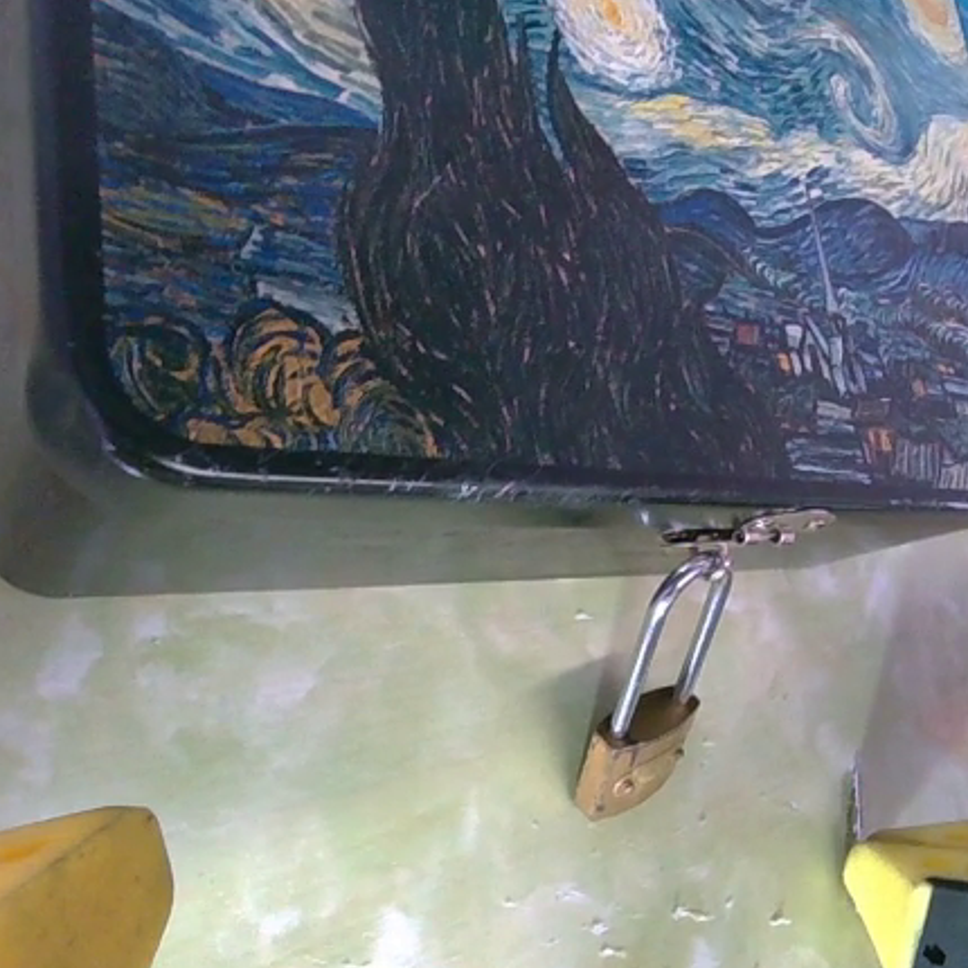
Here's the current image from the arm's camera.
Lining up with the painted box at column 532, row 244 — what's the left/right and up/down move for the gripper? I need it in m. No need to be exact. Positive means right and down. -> -0.01, -0.04
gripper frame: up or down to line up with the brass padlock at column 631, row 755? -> down
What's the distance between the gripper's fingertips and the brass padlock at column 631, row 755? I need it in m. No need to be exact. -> 0.11
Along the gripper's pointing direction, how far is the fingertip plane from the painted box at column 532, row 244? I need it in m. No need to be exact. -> 0.07
